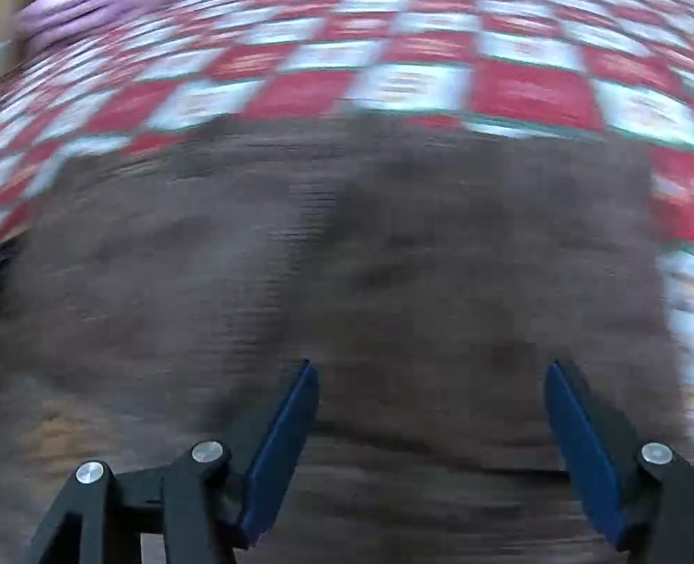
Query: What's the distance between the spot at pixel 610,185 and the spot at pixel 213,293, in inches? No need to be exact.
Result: 8
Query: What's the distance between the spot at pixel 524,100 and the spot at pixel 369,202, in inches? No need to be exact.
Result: 6
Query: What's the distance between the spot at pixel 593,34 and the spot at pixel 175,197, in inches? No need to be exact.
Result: 17
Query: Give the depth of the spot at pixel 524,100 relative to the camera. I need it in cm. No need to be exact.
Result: 26
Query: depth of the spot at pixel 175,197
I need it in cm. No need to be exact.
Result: 24
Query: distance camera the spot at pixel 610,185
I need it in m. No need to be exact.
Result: 0.18
